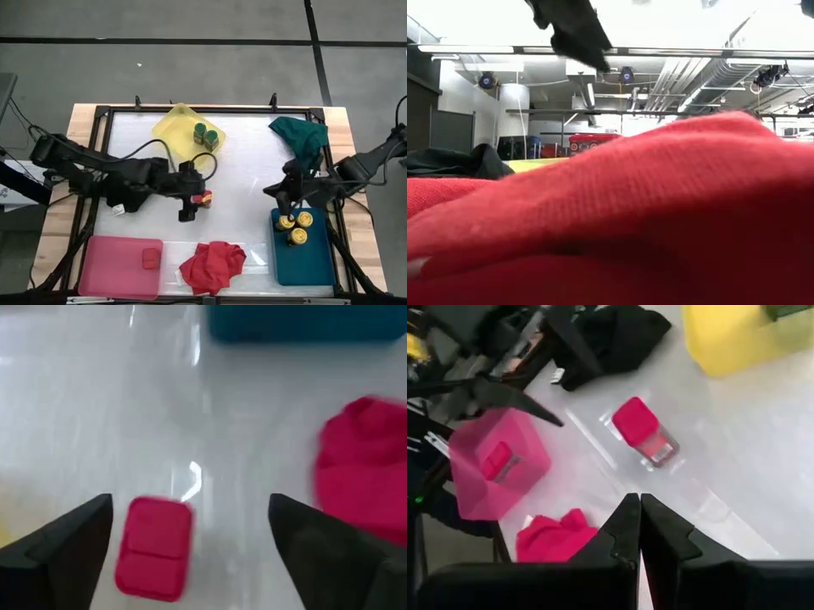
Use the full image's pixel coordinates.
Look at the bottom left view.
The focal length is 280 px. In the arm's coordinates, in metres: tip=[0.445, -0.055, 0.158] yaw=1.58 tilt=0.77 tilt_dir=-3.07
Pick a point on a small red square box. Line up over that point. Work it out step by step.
Small red square box: pixel (154, 546)
Where the gripper would land: (192, 539)
Offset right in the image ≈ -0.025 m
Offset up in the image ≈ -0.006 m
Image right, in the arm's axes = (cos(yaw), sin(yaw)) = (cos(1.58), sin(1.58)) = (-0.009, 1.000)
Image up, in the arm's axes = (-sin(yaw), cos(yaw)) = (-1.000, -0.009)
Move = offset right × image right + offset up × image up = -0.025 × (-0.009, 1.000) + (-0.006) × (-1.000, -0.009) = (0.006, -0.025) m
Target = tip + move = (0.445, -0.055) + (0.006, -0.025) = (0.451, -0.080) m
Length of the move = √(0.006² + (-0.025)²) = 0.026 m
Lined up before moving (within 0.02 m)? 0.026 ≥ 0.02, so no
